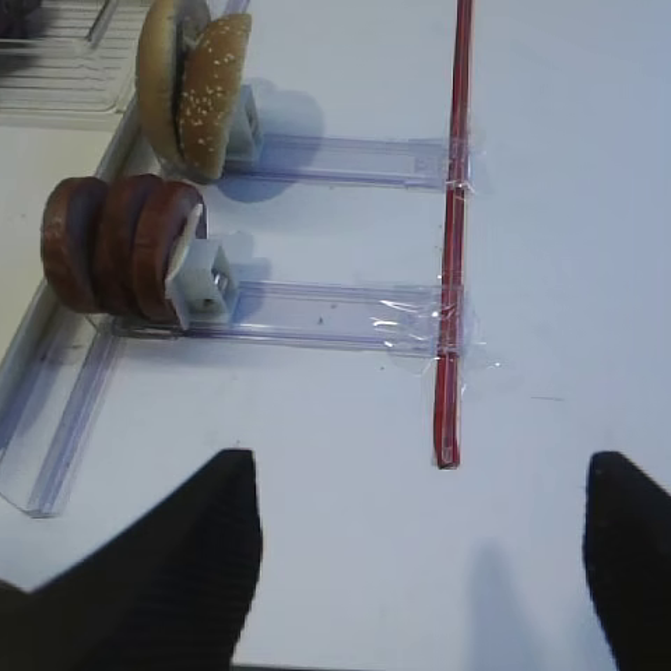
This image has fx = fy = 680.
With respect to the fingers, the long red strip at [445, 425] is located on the right.
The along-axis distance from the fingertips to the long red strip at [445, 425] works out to 17 cm.
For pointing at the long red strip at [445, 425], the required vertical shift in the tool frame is down.
